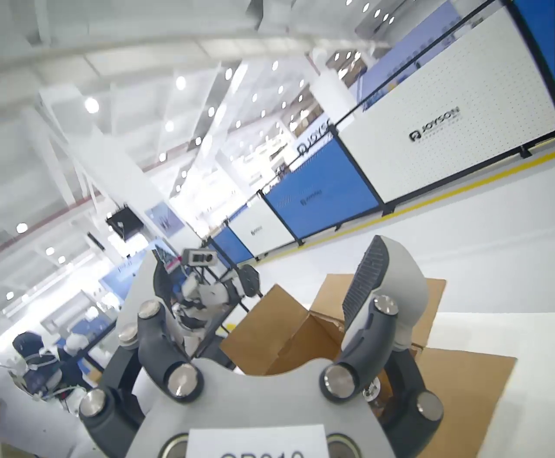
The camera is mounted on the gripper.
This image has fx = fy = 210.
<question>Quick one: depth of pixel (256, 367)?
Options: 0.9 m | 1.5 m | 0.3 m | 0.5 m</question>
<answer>0.5 m</answer>
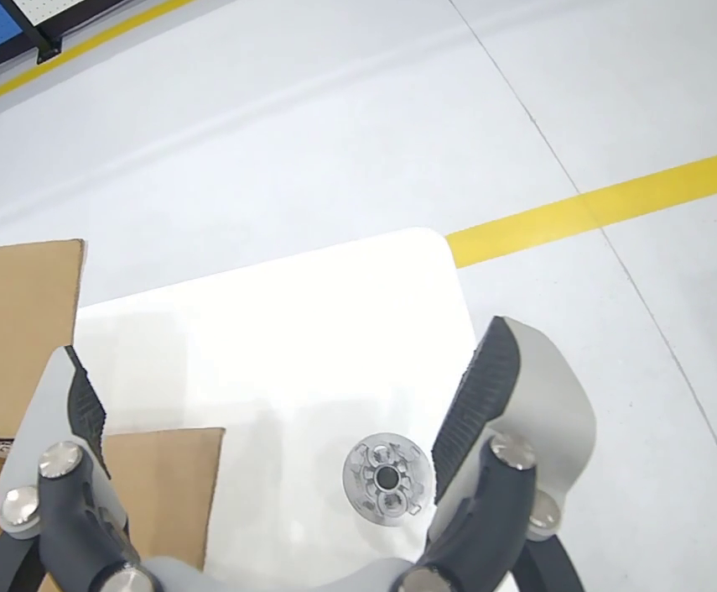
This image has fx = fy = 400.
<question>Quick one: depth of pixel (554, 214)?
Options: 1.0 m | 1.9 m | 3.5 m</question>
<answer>1.0 m</answer>
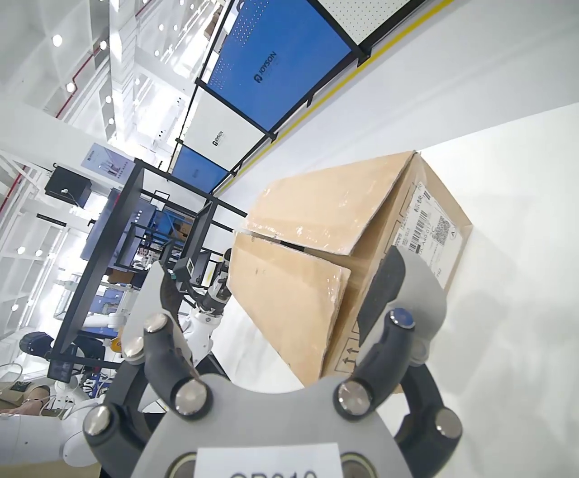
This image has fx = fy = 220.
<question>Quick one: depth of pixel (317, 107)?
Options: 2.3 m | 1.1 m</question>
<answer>2.3 m</answer>
